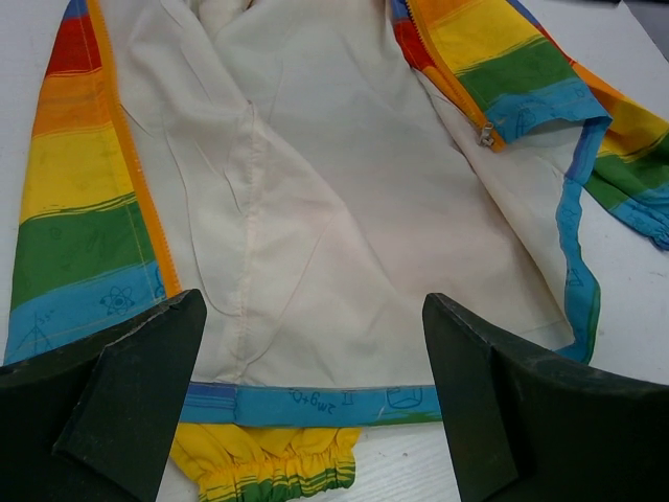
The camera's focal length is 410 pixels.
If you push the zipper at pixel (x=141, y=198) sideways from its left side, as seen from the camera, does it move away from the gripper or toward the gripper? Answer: Toward the gripper.
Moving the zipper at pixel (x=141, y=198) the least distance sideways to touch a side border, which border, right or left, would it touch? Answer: Left.
